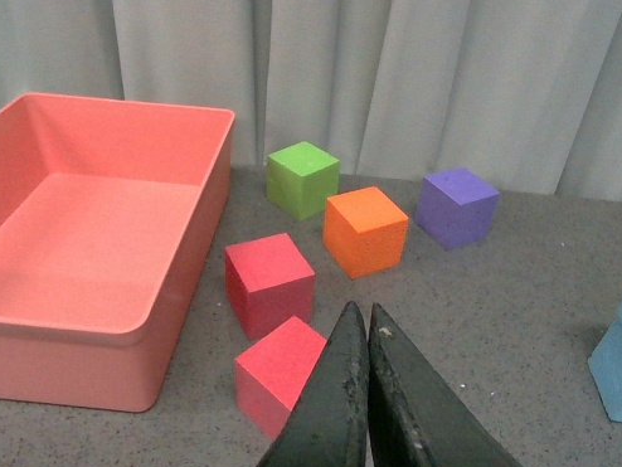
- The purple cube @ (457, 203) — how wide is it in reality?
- I'd put it at 8.2 centimeters.
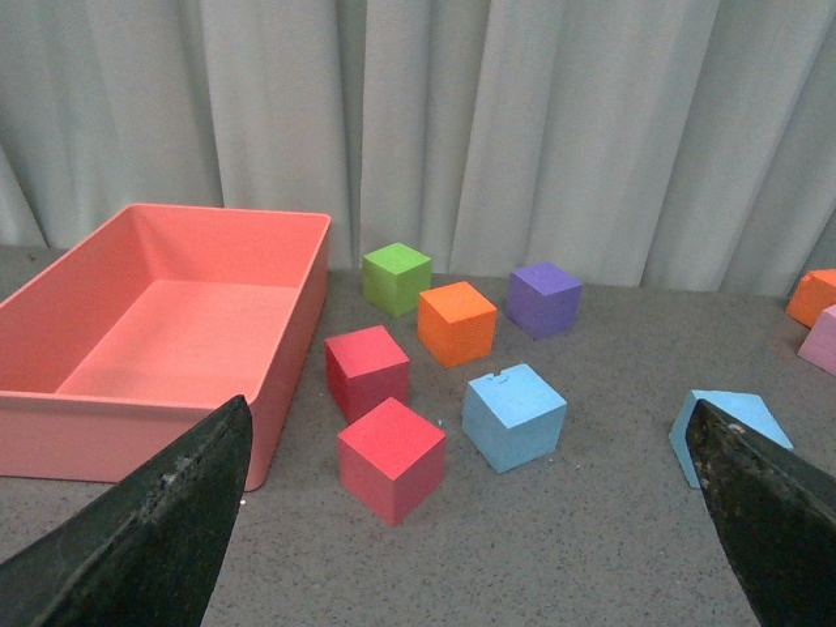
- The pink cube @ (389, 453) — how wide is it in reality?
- I'd put it at 8.1 centimeters.
